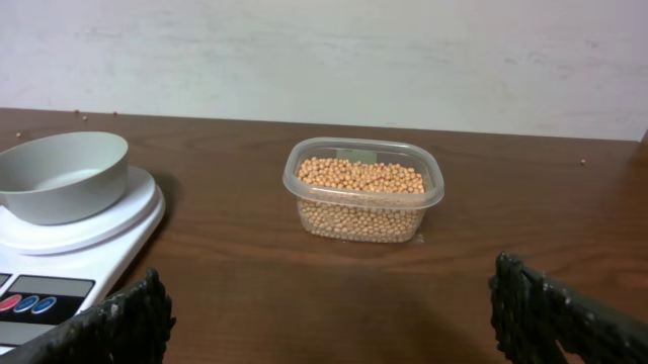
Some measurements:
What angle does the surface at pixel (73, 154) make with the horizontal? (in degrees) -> 71
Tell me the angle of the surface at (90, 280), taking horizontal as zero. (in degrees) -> 6
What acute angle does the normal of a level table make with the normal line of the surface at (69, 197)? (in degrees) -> 80
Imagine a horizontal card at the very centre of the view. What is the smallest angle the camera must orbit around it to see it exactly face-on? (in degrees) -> 57
